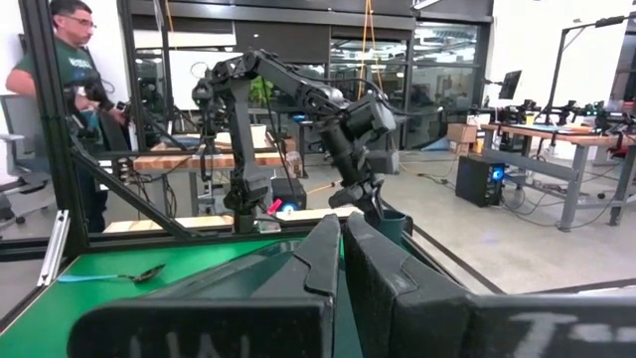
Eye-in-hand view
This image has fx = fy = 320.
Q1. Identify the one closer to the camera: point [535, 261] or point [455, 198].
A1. Point [535, 261], it seems.

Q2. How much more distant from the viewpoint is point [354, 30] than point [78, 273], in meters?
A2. Close to 3.72m.

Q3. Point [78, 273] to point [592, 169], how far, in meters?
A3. About 3.94m, straight-line.

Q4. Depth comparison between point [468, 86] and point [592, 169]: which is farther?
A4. Point [468, 86] lies farther out.

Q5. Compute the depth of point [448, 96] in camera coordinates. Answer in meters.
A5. I'd estimate 4.92m.

